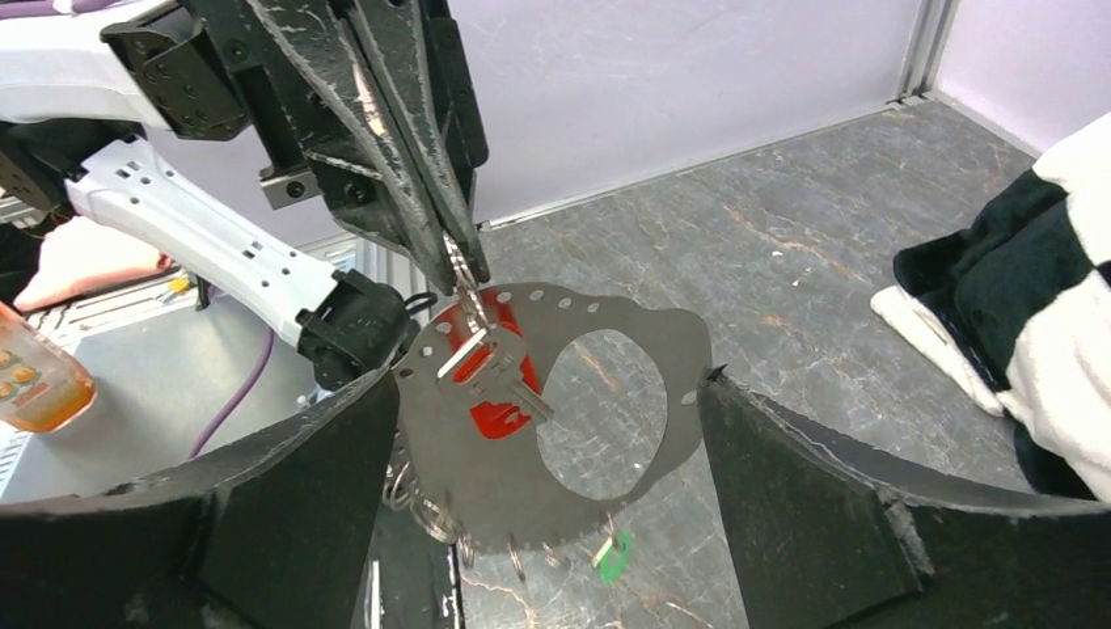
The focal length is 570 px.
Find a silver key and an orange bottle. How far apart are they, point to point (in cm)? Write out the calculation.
Silver key: at (495, 385), depth ~ 14.7 cm
Orange bottle: at (47, 392), depth ~ 59.6 cm
Difference in the image plane ~ 52.5 cm
Depth difference = 59.6 - 14.7 = 44.9 cm
Total distance = sqrt(difference in the image plane**2 + depth difference**2) = sqrt(52.5**2 + 44.9**2) = 69.1 cm
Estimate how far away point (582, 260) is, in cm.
65.5
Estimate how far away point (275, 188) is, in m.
0.19
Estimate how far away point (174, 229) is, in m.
0.43
